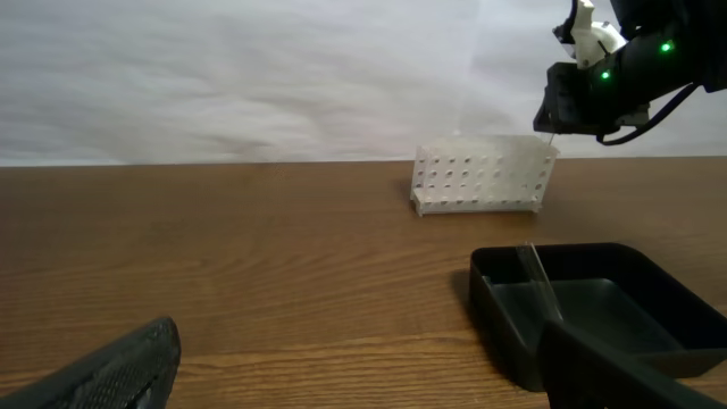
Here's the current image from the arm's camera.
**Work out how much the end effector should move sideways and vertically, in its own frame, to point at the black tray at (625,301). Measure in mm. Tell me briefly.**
Move the gripper 258mm right and 177mm down.

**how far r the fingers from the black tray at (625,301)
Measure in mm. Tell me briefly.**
It's 390mm.

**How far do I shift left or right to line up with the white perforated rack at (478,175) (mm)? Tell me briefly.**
Roughly 138mm right for the white perforated rack.

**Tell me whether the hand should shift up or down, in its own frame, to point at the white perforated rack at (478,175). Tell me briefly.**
Move down.

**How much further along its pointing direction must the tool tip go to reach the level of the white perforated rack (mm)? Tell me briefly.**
Close to 391mm.

